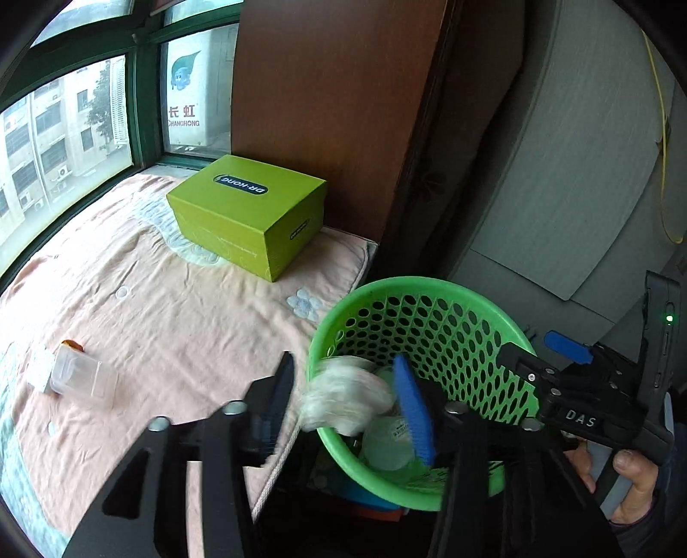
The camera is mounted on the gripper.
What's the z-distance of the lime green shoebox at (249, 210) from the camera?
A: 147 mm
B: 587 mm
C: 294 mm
C: 294 mm
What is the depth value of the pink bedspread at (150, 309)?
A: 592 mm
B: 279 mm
B: 279 mm
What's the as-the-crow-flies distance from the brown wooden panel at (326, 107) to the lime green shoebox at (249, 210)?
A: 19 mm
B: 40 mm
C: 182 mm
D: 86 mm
C: 182 mm
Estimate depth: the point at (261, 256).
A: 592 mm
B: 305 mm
B: 305 mm
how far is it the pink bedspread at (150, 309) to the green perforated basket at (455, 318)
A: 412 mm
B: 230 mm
A: 412 mm
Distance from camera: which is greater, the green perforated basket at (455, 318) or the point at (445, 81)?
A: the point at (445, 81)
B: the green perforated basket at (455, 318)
A: the point at (445, 81)
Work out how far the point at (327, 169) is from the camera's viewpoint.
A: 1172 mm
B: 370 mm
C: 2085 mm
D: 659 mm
B: 370 mm
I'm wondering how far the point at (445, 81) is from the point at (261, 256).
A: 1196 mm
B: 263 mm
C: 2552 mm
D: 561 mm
D: 561 mm
